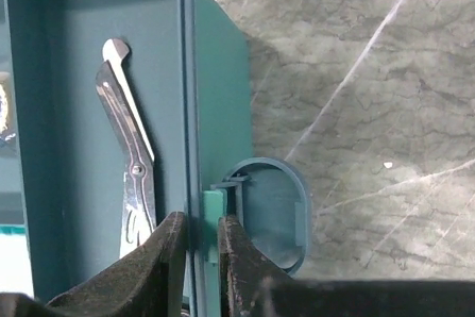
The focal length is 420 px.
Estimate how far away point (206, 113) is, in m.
0.150
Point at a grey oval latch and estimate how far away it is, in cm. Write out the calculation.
Location: (268, 194)
Edges: (240, 163), (309, 249)
Apparent size = √((309 - 240)² + (249 - 163)²) = 110 px
True size ≈ 4.0 cm
Depth = focal length · true size / apparent size = 420 · 4.0 / 110 = 15.3 cm
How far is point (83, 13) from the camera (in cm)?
18.3
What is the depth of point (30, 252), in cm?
18.5
